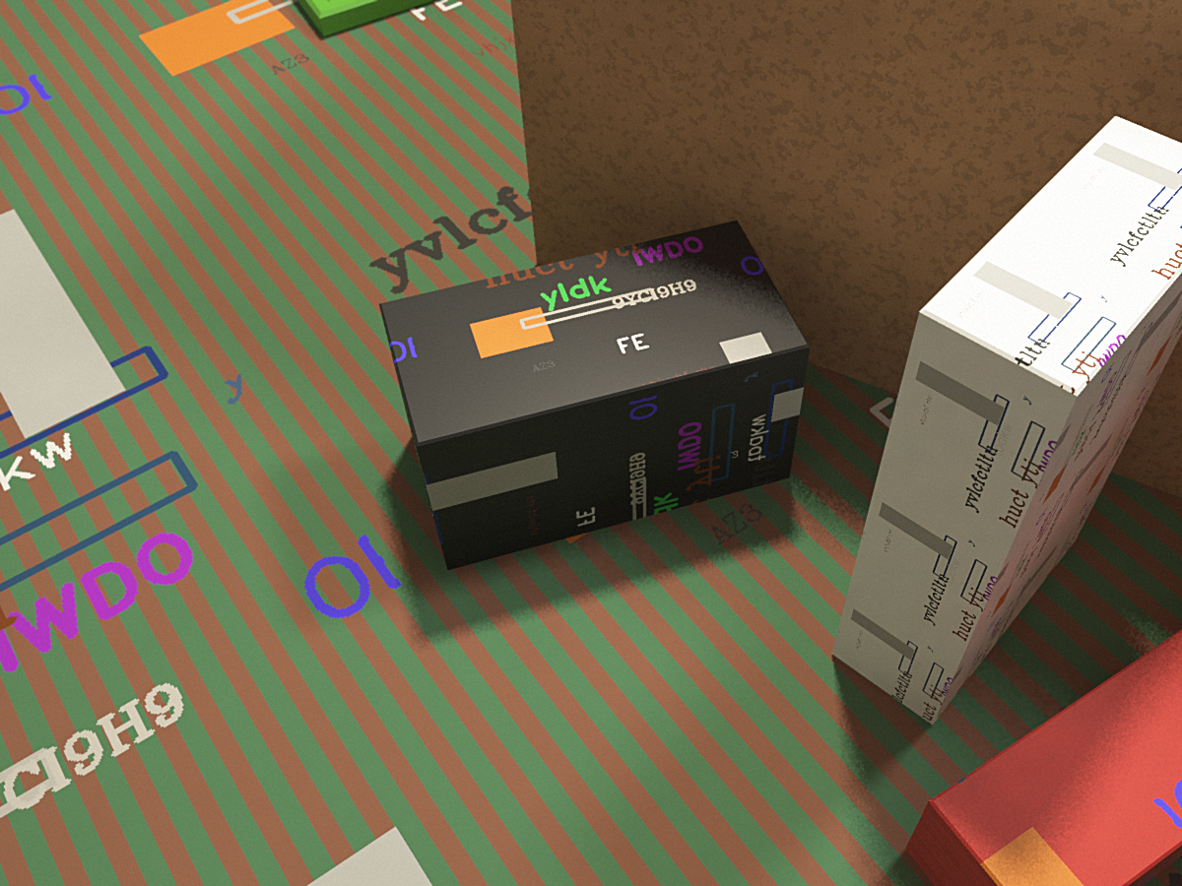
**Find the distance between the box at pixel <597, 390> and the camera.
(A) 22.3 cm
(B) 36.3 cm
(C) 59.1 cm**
B

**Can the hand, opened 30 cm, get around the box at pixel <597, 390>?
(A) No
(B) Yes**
B

